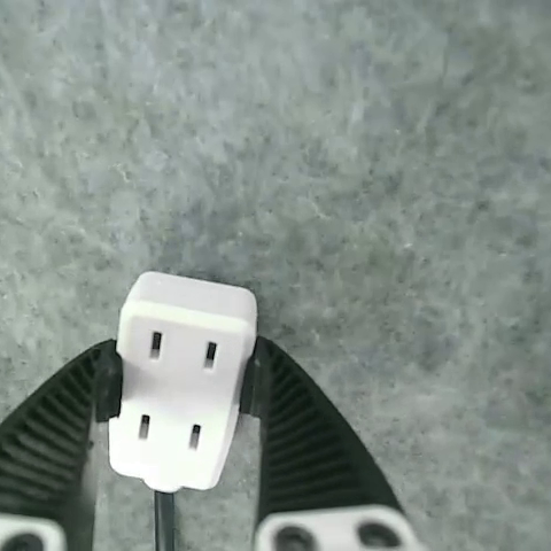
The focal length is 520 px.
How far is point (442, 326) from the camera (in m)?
0.128
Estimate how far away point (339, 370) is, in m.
0.133
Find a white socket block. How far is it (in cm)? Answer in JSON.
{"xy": [186, 330], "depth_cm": 11.1}
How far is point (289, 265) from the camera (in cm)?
12.6
